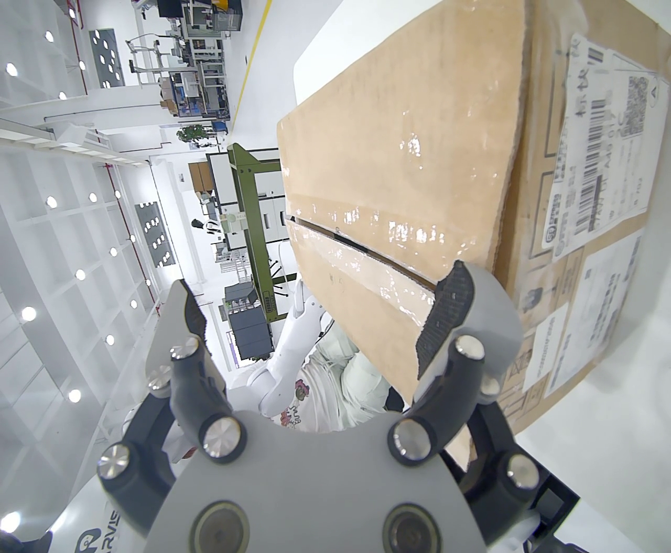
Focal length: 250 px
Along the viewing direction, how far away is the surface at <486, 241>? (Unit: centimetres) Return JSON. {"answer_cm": 9.2}
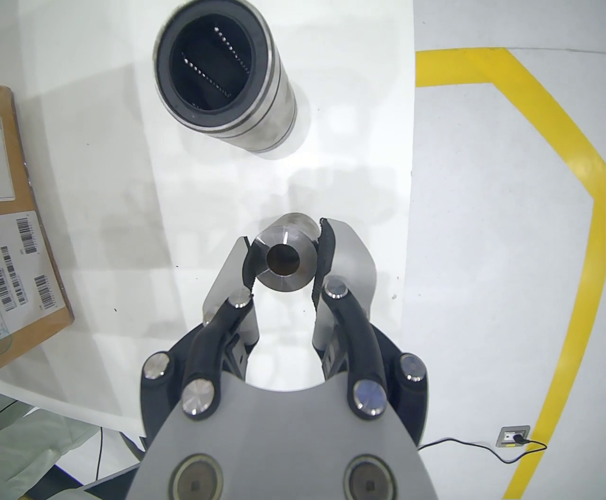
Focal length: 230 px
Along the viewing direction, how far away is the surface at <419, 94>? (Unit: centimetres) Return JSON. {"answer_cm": 61.6}
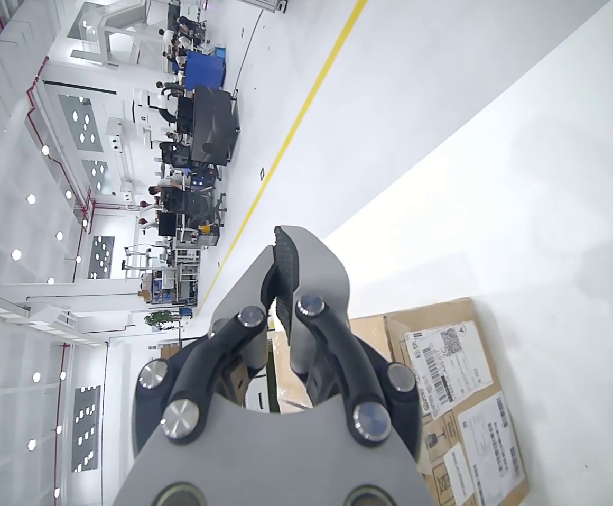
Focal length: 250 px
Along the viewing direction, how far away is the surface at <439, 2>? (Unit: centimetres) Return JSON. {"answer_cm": 100.6}
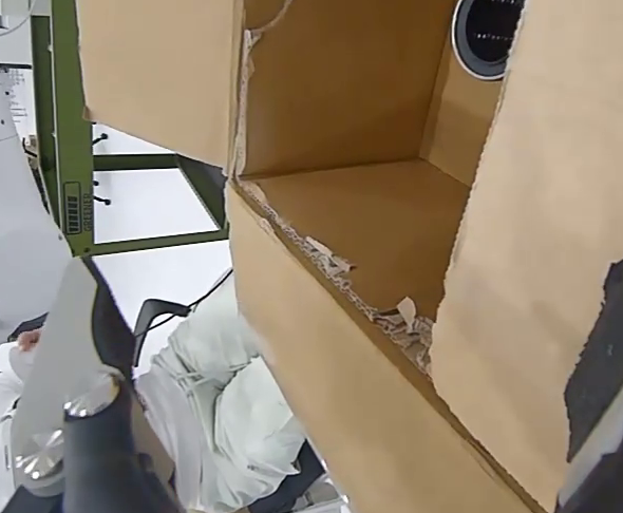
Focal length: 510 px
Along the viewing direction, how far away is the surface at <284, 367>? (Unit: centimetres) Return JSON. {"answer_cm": 30.5}
